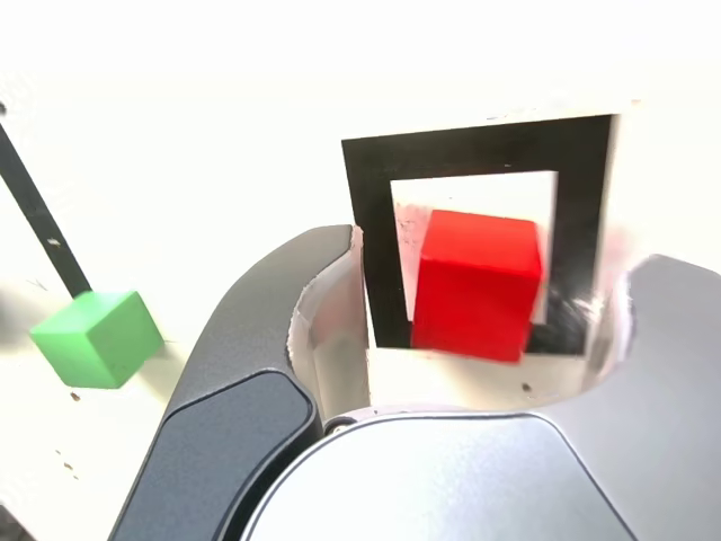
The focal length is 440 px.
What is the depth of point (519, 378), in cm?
21.3
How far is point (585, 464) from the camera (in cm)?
5.4
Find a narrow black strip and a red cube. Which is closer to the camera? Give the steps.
Narrow black strip: pixel (39, 214), depth ≈ 23.8 cm
Red cube: pixel (475, 281), depth ≈ 14.7 cm
Depths: 14.7 < 23.8
Answer: red cube
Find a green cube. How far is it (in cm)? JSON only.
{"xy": [97, 336], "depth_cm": 22.4}
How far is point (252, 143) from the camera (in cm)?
18.4
